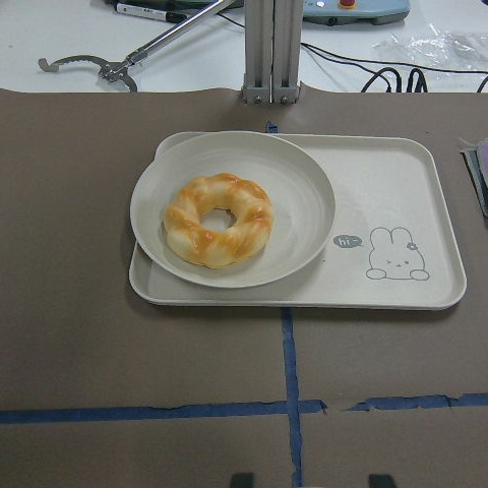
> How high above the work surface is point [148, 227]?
1.8 centimetres
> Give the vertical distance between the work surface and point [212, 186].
3.3 centimetres
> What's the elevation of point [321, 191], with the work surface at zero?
1.8 centimetres
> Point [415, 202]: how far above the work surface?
0.0 centimetres
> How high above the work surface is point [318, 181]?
2.1 centimetres
